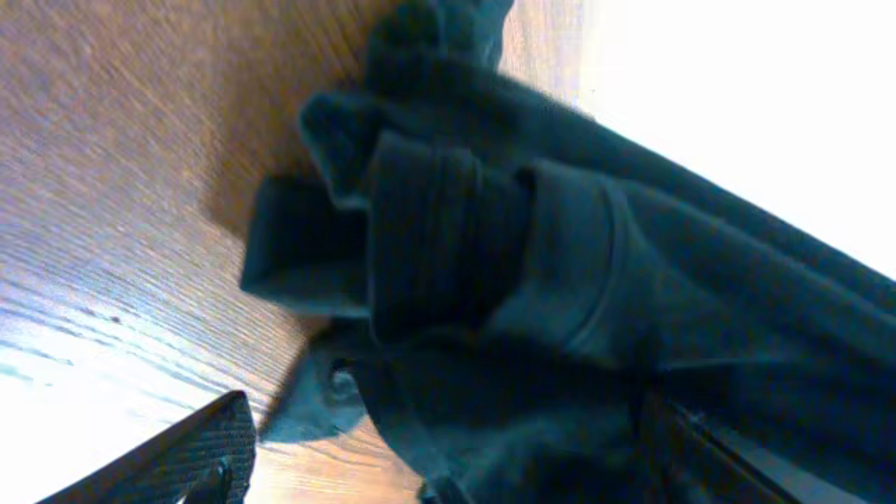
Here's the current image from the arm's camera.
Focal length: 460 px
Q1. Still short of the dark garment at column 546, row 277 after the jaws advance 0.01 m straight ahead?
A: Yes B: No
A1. A

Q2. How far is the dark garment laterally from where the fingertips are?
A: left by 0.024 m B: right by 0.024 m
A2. B

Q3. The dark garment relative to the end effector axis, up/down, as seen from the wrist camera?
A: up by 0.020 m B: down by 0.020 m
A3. A

